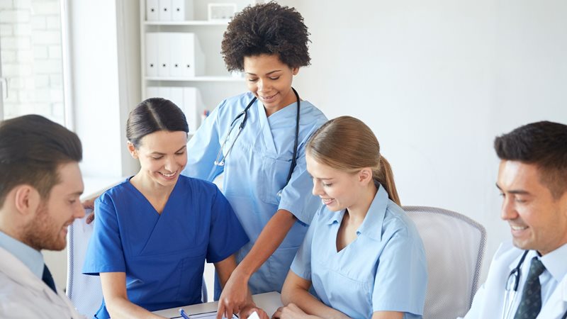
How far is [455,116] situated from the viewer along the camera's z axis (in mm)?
3705

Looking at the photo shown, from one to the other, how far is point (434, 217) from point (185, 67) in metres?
2.34

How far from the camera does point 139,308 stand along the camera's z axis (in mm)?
1550

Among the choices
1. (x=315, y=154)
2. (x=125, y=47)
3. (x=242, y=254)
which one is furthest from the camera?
(x=125, y=47)

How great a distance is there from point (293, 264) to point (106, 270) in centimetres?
51

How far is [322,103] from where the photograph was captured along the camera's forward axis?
3.89m

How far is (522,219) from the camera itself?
1.25 meters

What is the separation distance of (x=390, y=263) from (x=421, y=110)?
2402 mm

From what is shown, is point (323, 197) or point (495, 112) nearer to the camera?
point (323, 197)

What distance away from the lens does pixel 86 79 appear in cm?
362

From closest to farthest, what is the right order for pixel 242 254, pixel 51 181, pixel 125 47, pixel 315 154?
pixel 51 181, pixel 315 154, pixel 242 254, pixel 125 47

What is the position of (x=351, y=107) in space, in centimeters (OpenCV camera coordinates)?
(43, -33, 387)

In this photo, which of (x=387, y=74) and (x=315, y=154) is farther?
(x=387, y=74)

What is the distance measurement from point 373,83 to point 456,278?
7.43 feet

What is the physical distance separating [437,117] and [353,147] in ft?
7.56

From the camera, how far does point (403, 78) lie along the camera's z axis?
3758 mm

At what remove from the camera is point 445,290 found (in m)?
1.69

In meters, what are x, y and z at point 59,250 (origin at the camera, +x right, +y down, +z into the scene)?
(-0.46, 0.18, 1.25)

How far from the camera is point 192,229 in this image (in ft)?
5.83

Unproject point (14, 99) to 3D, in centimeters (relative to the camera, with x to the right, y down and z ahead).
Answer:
(-137, -31, 315)

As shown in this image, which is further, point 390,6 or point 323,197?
point 390,6

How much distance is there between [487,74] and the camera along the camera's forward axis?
363 centimetres

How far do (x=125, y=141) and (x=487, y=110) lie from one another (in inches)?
84.6
